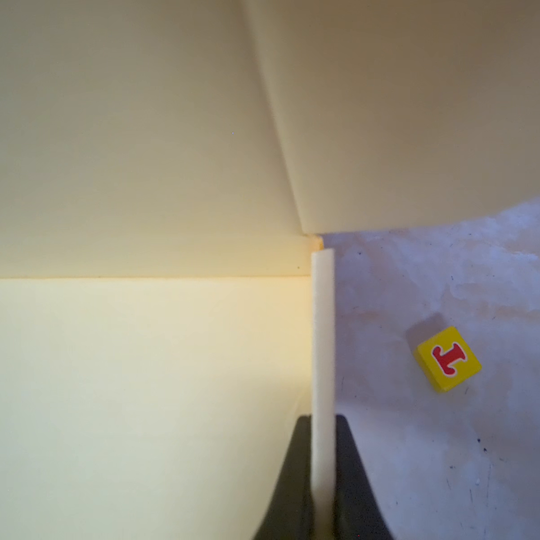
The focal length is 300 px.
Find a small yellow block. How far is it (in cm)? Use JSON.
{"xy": [445, 357], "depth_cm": 19.3}
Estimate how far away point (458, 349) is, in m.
0.194
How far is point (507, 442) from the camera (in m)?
0.188
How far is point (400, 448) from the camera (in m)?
0.193
